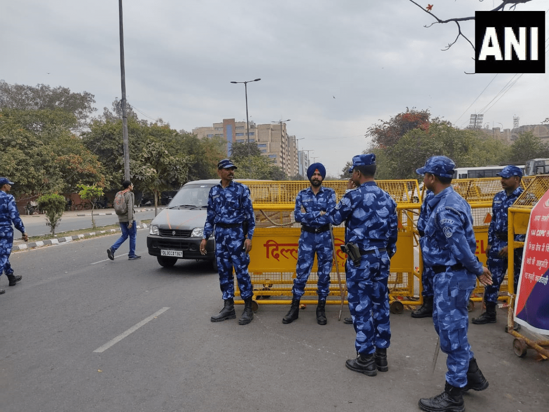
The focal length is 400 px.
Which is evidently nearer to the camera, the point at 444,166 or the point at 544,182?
the point at 444,166

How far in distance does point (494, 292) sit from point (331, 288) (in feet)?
6.68

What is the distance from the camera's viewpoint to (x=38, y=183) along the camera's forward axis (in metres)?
28.5

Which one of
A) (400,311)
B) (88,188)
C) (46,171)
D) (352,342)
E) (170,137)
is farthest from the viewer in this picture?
(170,137)

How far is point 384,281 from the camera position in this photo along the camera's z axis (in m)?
3.60

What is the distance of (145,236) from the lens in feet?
46.0

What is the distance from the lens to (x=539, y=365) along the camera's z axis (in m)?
3.63

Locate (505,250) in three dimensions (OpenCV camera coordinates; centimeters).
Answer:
(252, 49, 441)

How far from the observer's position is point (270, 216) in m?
5.68

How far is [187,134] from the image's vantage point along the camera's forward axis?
48719mm

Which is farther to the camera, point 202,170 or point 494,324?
point 202,170

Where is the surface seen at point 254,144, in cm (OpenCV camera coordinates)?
(-309, -926, 6116)

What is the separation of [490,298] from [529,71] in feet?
11.5

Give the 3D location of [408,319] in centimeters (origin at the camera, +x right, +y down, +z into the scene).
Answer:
(168, 142, 505)

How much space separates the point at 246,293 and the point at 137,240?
905 centimetres

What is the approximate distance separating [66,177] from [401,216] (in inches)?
1246

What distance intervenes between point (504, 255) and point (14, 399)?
4.86 metres

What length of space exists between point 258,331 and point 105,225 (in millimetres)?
15851

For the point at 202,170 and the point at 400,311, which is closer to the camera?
the point at 400,311

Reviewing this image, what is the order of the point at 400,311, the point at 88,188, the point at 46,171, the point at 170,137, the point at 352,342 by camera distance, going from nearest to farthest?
the point at 352,342
the point at 400,311
the point at 88,188
the point at 46,171
the point at 170,137

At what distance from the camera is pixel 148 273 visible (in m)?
7.93

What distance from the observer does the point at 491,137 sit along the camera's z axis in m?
69.5

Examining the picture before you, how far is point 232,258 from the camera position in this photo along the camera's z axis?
4.95 meters
